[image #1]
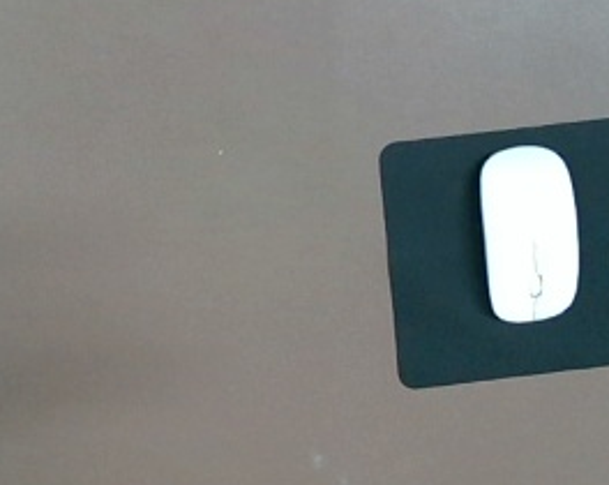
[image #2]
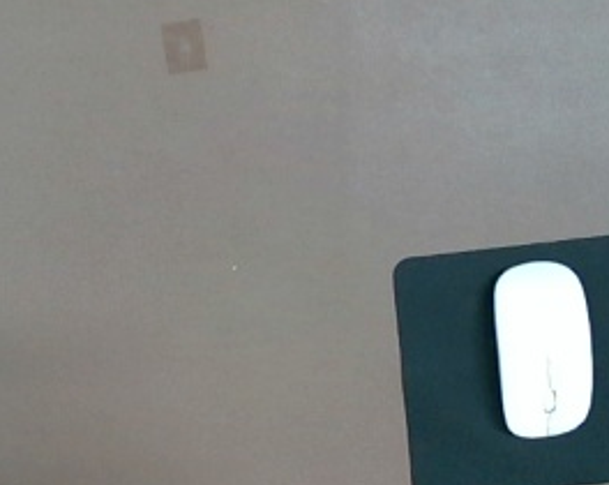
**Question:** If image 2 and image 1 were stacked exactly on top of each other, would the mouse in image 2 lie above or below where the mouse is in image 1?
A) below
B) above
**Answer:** A) below

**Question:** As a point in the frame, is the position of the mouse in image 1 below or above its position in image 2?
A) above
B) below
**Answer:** A) above

